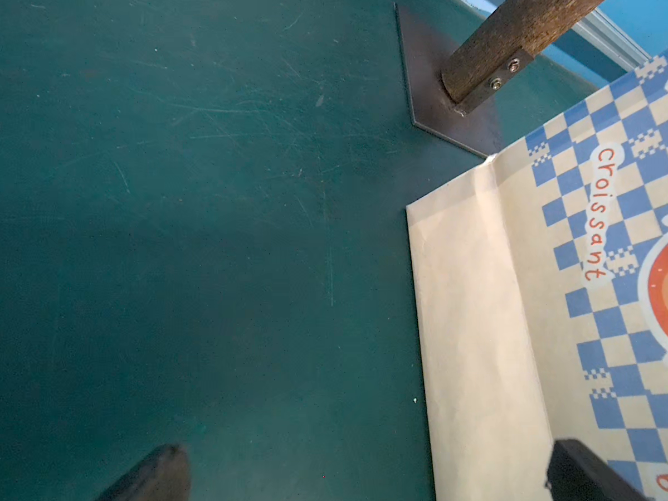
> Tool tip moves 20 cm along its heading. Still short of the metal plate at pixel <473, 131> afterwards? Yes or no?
yes
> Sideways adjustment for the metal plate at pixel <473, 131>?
right: 10.3 cm
